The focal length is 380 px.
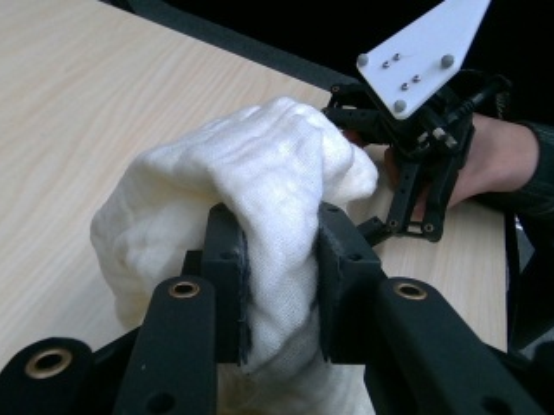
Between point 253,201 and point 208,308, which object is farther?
point 253,201

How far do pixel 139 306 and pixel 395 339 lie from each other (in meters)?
0.093

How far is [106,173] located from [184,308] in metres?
0.254

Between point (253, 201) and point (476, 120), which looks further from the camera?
point (476, 120)

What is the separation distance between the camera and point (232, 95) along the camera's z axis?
0.377 meters

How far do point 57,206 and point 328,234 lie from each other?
9.44 inches

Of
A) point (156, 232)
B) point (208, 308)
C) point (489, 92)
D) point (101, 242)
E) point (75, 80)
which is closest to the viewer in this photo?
point (208, 308)

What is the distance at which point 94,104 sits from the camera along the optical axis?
0.326 meters

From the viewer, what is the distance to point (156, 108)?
0.341 m

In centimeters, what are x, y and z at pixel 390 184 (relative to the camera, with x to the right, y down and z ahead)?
(10.0, -2.1, 34.6)

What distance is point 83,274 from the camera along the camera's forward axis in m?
0.234

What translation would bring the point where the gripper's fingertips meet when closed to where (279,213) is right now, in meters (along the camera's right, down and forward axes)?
(0.002, -0.006, -0.023)

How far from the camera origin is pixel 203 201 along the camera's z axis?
10.9cm

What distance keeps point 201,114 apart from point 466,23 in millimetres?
221

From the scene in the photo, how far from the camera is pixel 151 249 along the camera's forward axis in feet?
0.371

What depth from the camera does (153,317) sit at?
0.062m

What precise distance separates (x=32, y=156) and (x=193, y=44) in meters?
0.221

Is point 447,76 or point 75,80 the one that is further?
point 75,80

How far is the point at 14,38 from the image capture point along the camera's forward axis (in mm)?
354

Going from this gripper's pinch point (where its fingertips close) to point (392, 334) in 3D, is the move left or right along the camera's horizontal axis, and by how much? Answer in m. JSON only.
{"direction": "right", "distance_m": 0.021}

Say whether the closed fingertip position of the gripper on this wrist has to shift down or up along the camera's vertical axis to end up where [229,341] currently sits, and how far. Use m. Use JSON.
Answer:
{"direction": "down", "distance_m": 0.021}

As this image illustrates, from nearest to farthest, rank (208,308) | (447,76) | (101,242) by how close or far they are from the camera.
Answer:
(208,308), (101,242), (447,76)

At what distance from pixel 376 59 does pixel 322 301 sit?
191 millimetres

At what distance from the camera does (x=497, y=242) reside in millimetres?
339

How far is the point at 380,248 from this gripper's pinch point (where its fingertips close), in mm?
209

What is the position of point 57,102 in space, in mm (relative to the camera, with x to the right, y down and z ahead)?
(-196, -94, 318)

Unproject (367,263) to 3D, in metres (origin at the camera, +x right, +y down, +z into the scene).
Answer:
(0.018, 0.011, 0.078)
